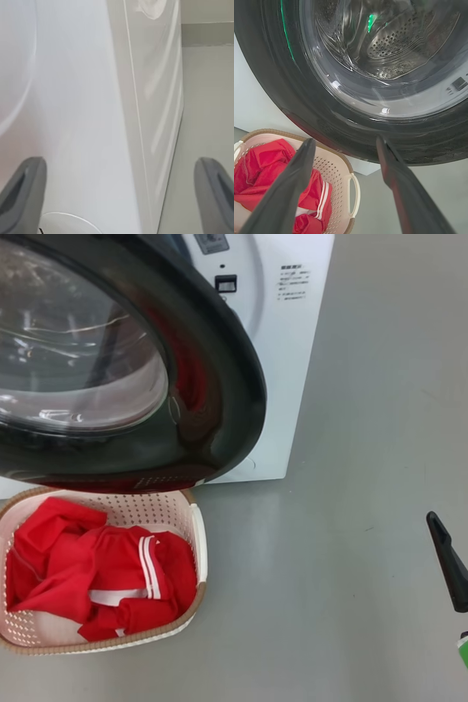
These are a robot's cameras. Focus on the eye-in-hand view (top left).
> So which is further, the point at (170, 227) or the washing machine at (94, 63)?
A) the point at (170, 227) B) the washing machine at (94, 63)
A)
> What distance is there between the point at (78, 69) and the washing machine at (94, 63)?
1.7 cm
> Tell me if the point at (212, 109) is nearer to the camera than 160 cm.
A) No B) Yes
B)
